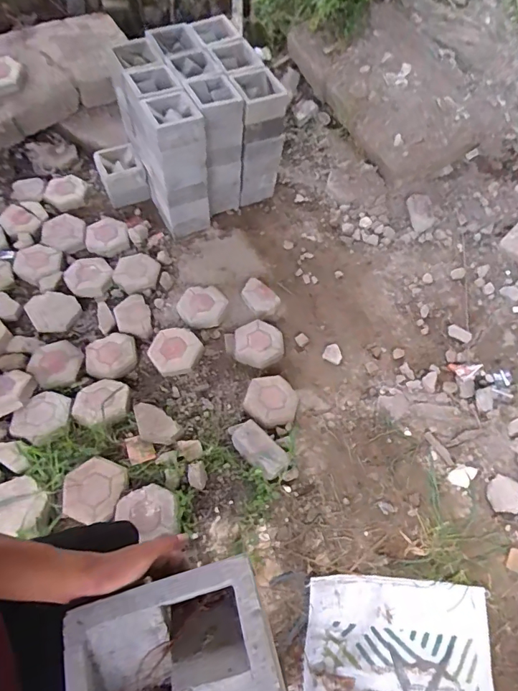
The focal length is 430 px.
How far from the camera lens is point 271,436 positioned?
5.282 ft

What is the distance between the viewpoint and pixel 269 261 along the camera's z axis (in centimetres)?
210.4

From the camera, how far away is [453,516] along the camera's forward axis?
144.5cm

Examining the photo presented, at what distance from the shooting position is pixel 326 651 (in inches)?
49.49

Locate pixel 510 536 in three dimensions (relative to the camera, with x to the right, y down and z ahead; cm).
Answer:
(82.6, 62.6, 142.6)

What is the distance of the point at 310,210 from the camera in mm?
2333

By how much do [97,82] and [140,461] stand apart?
1738 millimetres

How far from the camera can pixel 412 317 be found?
200.6cm

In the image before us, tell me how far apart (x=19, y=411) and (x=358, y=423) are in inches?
49.31

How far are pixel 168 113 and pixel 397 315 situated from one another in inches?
50.86

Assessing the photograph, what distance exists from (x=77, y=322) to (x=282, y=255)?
3.262 ft

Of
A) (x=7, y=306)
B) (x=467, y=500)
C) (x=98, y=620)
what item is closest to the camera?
(x=98, y=620)

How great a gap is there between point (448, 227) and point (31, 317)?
2036 mm

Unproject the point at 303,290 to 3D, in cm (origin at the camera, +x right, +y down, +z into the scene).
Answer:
(20.7, -25.7, 203.5)

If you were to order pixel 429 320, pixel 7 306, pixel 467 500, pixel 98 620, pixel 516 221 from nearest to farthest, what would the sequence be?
pixel 98 620 → pixel 467 500 → pixel 7 306 → pixel 429 320 → pixel 516 221

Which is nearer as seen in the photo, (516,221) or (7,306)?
(7,306)

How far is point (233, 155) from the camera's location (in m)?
1.973

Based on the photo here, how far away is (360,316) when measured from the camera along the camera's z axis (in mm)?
2017

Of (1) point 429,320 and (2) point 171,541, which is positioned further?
(1) point 429,320

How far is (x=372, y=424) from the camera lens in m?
1.704

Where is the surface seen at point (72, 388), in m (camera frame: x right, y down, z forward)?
(-0.706, 0.164, 1.639)

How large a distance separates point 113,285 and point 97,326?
8.07 inches
